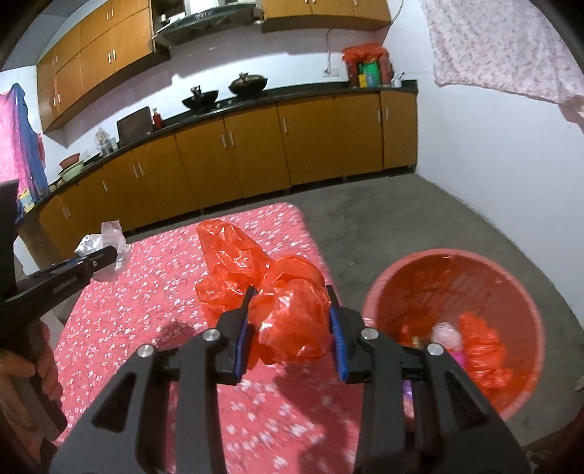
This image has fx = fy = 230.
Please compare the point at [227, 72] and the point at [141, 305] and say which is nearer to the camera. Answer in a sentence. Comparing the point at [227, 72] with the point at [141, 305], the nearer to the camera is the point at [141, 305].
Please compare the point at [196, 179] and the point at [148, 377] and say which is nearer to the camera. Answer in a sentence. Comparing the point at [196, 179] with the point at [148, 377], the nearer to the camera is the point at [148, 377].
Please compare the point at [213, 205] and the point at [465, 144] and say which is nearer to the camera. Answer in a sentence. Comparing the point at [213, 205] with the point at [465, 144], the nearer to the camera is the point at [465, 144].
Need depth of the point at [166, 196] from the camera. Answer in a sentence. The point at [166, 196] sits 5.1ft from the camera.
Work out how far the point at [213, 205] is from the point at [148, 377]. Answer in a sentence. The segment joining the point at [213, 205] and the point at [148, 377] has a length of 5.7ft.
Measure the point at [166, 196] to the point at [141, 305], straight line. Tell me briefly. Straight-line distance, the point at [166, 196] to the point at [141, 305]: 4.9ft.
